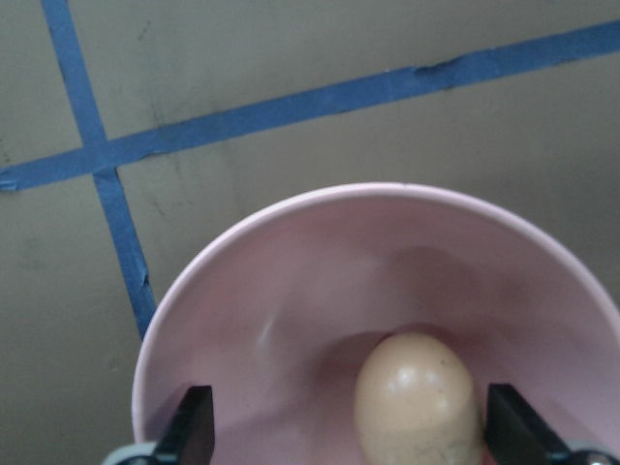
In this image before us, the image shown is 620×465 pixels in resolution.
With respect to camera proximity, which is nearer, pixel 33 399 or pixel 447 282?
pixel 447 282

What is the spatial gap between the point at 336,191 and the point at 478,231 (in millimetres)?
42

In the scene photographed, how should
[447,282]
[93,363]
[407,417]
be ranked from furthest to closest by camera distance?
[93,363]
[447,282]
[407,417]

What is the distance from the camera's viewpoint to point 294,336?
0.168 metres

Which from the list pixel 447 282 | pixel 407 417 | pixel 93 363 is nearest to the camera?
pixel 407 417

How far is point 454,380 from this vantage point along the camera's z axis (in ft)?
0.458

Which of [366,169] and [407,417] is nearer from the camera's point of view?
[407,417]

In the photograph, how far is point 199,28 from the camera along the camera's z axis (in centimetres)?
16.0

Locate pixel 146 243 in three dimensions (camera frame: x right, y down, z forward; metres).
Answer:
(-0.066, 0.005, 0.175)

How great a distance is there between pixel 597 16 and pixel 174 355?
171 mm

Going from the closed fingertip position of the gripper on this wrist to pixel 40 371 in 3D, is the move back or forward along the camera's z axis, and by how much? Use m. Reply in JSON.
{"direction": "forward", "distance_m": 0.029}

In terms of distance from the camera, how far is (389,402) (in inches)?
5.48

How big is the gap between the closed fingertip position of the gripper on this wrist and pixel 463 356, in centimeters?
4.4

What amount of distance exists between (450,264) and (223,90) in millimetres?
102

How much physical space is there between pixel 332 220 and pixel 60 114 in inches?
4.57

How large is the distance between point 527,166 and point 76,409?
0.205 meters

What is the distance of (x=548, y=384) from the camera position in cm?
13.6

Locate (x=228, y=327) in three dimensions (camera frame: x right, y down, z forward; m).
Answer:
(-0.029, 0.032, 0.151)

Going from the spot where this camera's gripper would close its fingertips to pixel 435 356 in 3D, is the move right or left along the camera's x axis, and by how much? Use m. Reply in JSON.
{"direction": "right", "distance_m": 0.027}

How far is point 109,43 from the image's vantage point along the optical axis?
164 millimetres

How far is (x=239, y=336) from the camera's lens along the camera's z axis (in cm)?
15.8

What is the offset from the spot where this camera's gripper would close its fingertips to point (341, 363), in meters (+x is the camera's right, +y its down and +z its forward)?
(-0.002, -0.009, 0.009)

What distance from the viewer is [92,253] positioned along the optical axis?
0.179 meters

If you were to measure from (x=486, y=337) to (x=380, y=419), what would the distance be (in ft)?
0.156

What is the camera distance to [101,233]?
0.580 feet

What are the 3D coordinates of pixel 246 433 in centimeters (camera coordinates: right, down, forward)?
(-2.4, 7.1, 15.7)

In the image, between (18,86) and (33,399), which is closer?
(18,86)
